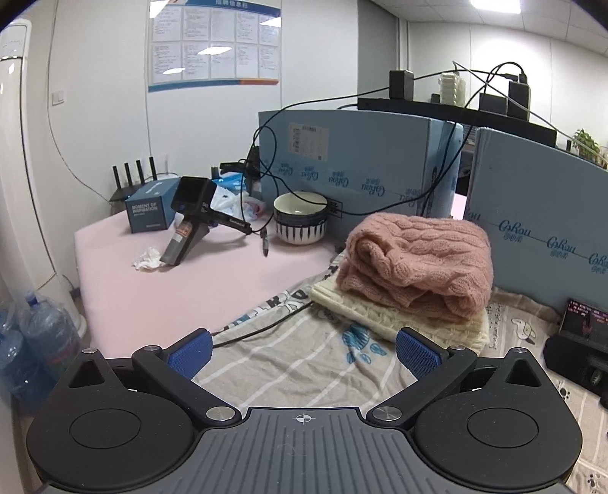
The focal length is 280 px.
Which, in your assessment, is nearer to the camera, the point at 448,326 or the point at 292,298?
the point at 448,326

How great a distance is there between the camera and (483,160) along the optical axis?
33.0cm

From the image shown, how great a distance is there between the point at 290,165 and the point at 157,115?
1.520 m

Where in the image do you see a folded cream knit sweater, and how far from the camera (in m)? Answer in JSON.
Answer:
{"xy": [399, 319], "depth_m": 0.325}

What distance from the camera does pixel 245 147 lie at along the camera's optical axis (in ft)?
7.040

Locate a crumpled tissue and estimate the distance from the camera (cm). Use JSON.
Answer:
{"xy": [146, 260], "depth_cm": 51.2}

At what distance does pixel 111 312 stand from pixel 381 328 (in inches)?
16.52

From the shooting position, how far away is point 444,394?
0.229 ft

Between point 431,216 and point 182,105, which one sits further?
point 182,105

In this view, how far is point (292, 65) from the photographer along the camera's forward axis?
6.939 ft

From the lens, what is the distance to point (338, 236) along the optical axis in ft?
1.995

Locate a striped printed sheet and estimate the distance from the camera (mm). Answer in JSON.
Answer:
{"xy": [296, 365], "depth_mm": 301}

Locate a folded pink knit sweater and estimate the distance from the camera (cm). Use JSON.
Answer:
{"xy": [418, 258], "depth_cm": 34.5}

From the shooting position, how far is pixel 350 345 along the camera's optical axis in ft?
1.085

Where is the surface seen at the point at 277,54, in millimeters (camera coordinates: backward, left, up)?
(-1967, 250, 1784)

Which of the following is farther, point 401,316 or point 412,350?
point 401,316

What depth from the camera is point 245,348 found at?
0.319 meters

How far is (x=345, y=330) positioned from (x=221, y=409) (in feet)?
1.021

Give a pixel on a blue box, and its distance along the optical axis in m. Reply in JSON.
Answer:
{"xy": [152, 206], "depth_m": 0.637}

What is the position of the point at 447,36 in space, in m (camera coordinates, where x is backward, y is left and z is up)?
(-2.622, -1.956, 3.097)

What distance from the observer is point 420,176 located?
1.364ft

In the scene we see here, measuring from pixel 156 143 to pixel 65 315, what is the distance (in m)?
1.267

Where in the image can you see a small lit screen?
(581,319)
